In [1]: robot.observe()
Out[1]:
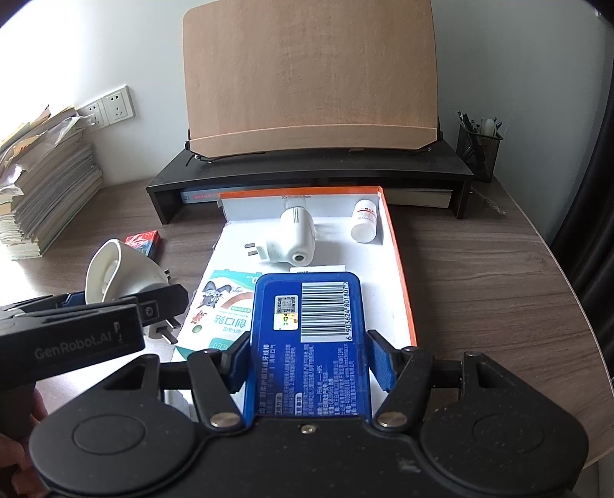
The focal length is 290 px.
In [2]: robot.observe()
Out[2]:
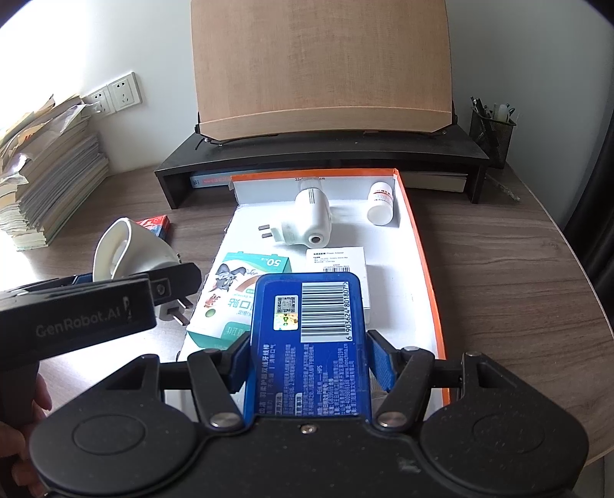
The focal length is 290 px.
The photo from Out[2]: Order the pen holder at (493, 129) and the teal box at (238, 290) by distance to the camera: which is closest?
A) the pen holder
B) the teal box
B) the teal box

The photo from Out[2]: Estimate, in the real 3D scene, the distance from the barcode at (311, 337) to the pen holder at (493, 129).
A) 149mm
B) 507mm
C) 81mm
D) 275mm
B) 507mm

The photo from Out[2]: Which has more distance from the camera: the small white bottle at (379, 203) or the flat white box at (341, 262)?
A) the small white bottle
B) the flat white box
A) the small white bottle

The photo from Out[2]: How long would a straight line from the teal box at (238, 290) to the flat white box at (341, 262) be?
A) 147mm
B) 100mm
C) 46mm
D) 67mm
B) 100mm

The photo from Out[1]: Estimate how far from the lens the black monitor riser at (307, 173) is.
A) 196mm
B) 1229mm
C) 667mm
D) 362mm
D) 362mm

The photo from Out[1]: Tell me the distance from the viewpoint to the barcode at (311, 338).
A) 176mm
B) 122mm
B) 122mm

